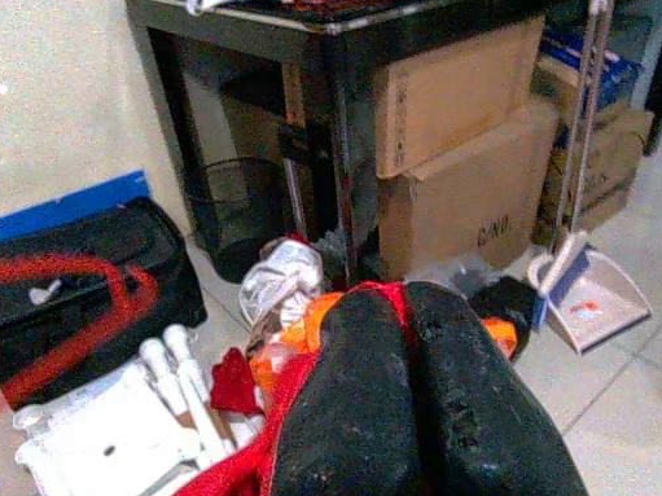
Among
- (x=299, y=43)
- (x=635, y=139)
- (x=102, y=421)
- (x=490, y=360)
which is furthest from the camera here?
(x=635, y=139)

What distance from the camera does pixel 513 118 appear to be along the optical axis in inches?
42.89

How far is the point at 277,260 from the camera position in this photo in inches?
43.46

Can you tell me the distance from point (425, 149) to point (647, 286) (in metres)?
0.643

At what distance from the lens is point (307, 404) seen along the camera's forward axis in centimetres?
6.4

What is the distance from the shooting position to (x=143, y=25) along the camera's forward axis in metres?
1.142

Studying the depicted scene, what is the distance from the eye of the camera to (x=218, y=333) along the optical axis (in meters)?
1.157

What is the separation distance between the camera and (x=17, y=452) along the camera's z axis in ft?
3.103

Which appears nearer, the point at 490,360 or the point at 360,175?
the point at 490,360

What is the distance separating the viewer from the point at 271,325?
1.064 m

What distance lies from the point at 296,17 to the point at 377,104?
0.596 feet

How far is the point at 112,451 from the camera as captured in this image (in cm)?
91.7

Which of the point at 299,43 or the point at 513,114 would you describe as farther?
the point at 513,114

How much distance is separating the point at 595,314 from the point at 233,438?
787mm

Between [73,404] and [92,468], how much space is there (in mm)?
174

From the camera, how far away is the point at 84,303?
1028 millimetres

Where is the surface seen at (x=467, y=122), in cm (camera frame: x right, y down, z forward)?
(26.5, -24.5, 100.4)

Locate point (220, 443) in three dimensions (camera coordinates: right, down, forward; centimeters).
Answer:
(-18.5, 33.0, 88.2)

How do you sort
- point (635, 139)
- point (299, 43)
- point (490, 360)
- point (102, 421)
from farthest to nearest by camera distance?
point (635, 139) > point (102, 421) > point (299, 43) > point (490, 360)

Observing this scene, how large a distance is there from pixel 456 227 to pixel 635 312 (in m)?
0.441

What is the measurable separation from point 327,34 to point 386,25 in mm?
108

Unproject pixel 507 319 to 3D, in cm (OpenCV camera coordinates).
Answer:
(34.0, 13.7, 98.6)

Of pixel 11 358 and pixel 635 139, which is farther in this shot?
pixel 635 139
